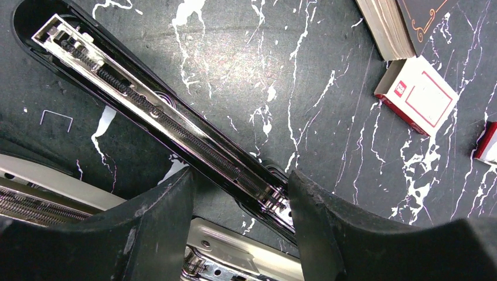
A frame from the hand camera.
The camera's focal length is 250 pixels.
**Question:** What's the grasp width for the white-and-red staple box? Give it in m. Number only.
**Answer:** 0.042

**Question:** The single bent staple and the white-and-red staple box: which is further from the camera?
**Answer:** white-and-red staple box

